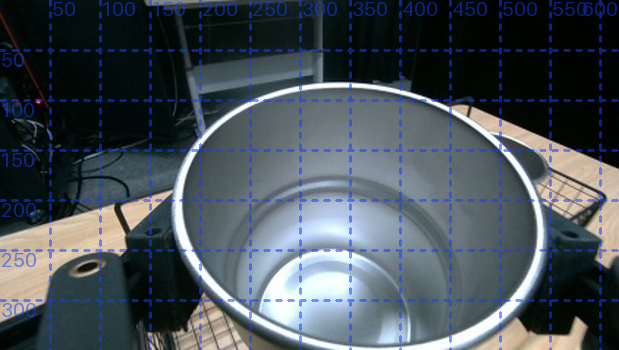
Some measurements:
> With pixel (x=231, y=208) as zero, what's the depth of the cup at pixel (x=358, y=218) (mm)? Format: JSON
{"value_mm": 33}
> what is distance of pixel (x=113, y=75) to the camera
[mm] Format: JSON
{"value_mm": 1396}
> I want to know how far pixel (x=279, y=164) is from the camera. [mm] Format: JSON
{"value_mm": 98}
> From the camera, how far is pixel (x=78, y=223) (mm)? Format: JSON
{"value_mm": 362}
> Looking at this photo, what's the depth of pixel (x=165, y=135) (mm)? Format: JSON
{"value_mm": 1520}
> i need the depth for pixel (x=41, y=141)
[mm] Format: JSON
{"value_mm": 1354}
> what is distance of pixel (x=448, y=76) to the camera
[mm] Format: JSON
{"value_mm": 1382}
